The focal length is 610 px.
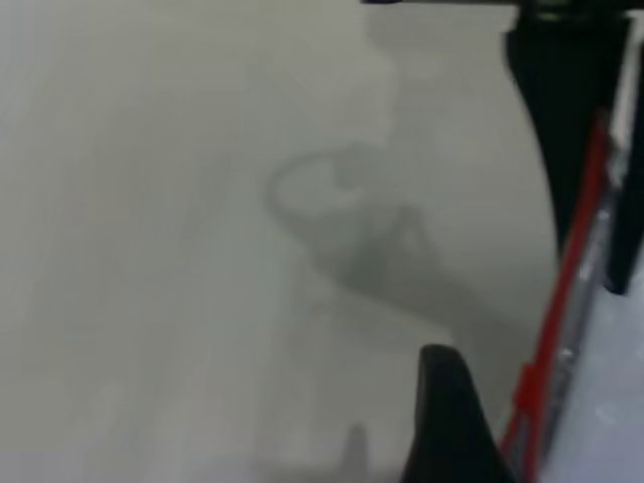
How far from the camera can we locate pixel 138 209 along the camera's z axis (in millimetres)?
306

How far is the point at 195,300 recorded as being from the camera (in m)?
0.281

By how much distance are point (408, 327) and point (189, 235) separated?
0.113 meters

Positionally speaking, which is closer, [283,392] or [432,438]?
[432,438]

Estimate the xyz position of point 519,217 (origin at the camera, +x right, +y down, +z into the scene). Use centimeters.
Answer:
(9.2, -1.5, 29.9)

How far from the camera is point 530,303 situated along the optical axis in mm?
280

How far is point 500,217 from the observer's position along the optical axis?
29.9 cm

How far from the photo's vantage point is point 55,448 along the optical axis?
0.256 m

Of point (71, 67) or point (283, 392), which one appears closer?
point (283, 392)

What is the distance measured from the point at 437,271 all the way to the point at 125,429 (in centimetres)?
15.2

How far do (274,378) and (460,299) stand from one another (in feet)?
0.299

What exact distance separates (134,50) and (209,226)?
0.405 feet

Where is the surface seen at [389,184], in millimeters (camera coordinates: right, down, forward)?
(31, -32, 308)

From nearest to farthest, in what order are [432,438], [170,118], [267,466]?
[432,438] → [267,466] → [170,118]

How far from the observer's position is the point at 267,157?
31.6 cm

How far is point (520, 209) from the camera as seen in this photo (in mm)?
301

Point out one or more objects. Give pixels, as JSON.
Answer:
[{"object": "zipper", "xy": [569, 292]}]

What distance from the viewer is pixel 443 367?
0.114 meters
